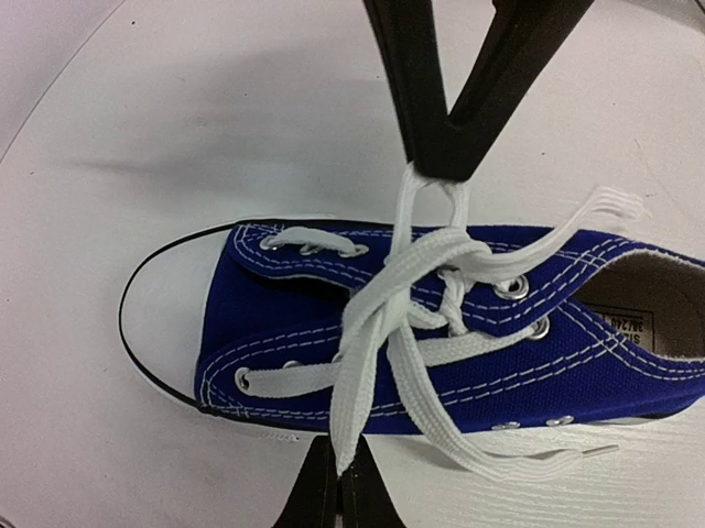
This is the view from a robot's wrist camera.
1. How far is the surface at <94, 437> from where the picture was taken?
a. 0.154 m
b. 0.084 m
a.
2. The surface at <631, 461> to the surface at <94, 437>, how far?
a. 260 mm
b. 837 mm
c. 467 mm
a.
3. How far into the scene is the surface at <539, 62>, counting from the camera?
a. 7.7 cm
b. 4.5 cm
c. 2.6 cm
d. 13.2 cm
a.
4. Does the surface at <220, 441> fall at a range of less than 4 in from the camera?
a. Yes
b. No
b.
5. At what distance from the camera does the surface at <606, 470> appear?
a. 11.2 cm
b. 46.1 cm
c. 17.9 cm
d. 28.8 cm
a.
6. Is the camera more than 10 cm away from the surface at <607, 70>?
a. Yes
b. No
a.
